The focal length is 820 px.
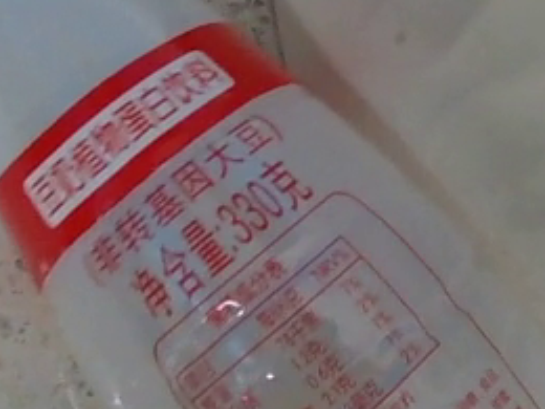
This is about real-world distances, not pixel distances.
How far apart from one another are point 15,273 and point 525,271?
0.082m

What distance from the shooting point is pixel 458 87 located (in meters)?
0.109

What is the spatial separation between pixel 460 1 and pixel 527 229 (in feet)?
0.107

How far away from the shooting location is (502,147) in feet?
0.349

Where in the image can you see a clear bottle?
(154,200)

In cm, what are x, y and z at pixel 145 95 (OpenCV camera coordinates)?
(-1.6, -1.4, 11.3)

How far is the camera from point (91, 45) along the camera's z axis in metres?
0.119

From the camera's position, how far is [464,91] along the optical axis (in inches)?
4.27

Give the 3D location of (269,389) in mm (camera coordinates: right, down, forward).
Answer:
(0, 21, 98)

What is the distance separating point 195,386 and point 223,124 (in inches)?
1.30

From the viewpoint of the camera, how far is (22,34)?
0.400 feet

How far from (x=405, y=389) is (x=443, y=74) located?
43 mm

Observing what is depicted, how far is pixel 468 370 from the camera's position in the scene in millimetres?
99

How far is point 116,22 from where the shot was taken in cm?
12.0

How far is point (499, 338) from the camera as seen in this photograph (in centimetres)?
10.2
